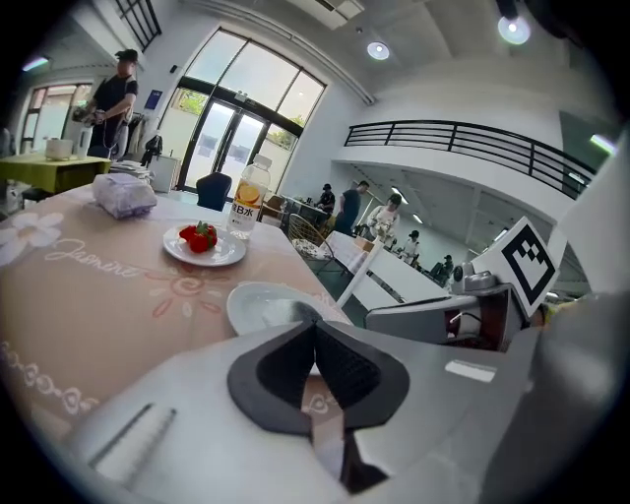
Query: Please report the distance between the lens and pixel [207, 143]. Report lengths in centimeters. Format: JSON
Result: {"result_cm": 269}
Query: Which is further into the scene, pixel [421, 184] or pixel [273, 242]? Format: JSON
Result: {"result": "pixel [421, 184]"}
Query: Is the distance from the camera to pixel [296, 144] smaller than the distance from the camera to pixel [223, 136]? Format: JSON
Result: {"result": false}
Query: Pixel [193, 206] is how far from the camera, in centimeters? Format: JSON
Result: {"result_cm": 38}
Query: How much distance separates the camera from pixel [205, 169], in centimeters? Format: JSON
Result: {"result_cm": 301}
